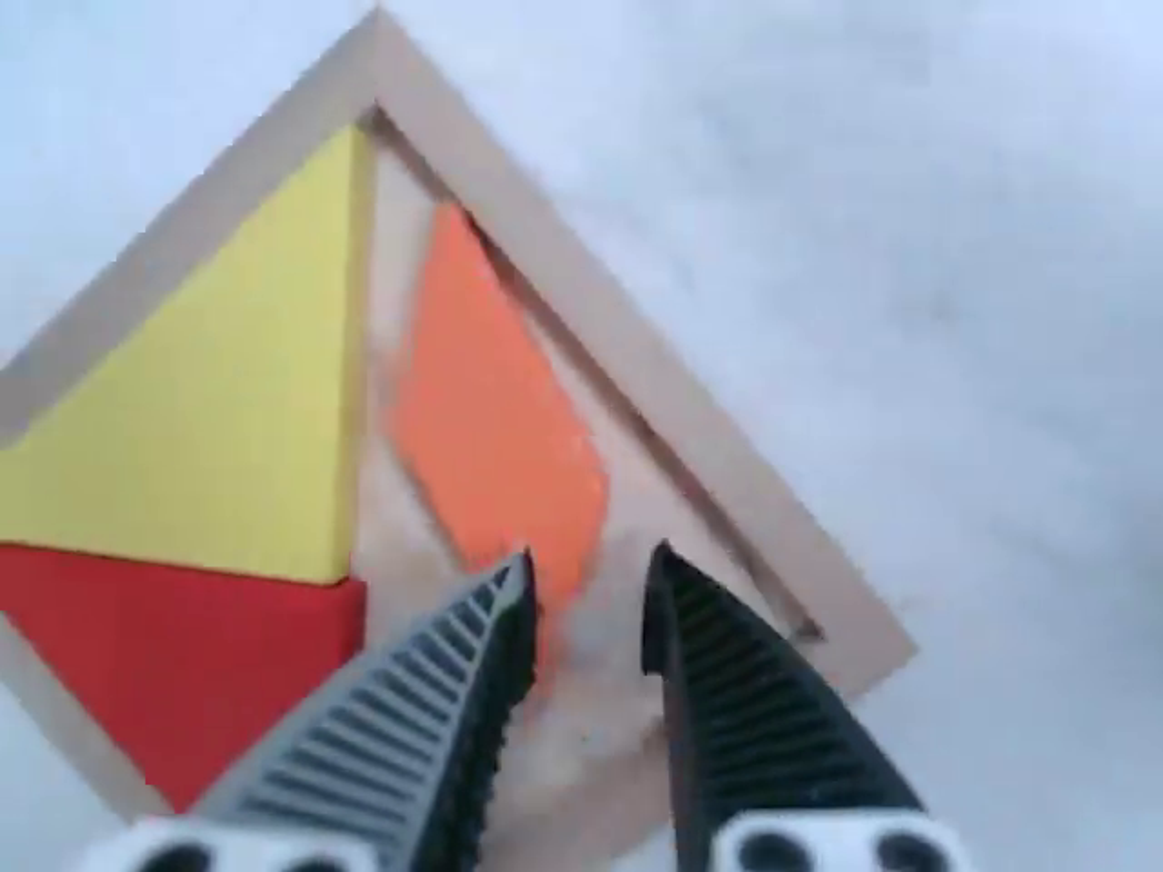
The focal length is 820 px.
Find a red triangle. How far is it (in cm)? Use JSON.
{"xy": [166, 663], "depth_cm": 13.3}
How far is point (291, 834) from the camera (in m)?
0.073
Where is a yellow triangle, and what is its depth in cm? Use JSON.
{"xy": [220, 418], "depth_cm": 12.9}
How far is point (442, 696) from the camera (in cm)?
9.4
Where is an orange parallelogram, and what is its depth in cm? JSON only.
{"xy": [493, 427], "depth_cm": 12.4}
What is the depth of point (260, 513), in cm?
12.9
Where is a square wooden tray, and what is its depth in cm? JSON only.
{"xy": [618, 335], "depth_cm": 12.4}
